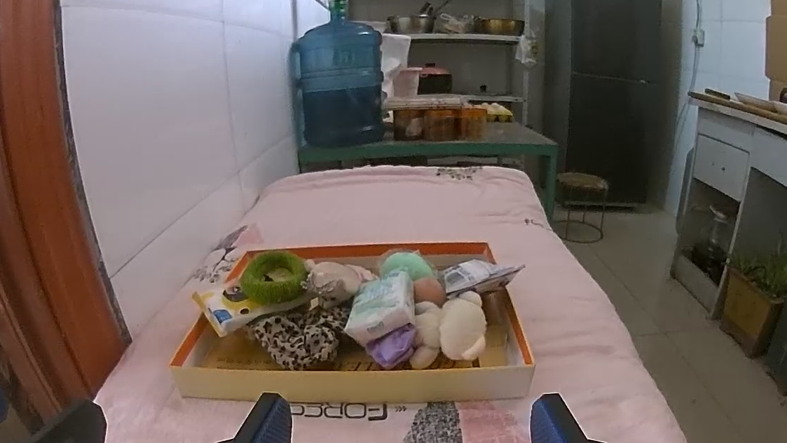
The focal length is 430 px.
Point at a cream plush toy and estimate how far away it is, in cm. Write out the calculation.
Pixel: (462, 317)
Endpoints: (440, 324), (486, 326)
Apparent size = √((486 - 440)² + (326 - 324)²) = 46 px
Real size ≈ 3.9 cm
Depth = focal length × real size / apparent size = 430 × 3.9 / 46 = 36.5 cm
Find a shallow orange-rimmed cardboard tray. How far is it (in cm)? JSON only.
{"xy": [233, 377], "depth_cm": 32.2}
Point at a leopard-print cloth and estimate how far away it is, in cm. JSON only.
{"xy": [303, 339], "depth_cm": 35.8}
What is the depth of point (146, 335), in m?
0.417
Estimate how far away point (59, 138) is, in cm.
29.2
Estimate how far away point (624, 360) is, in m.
0.371
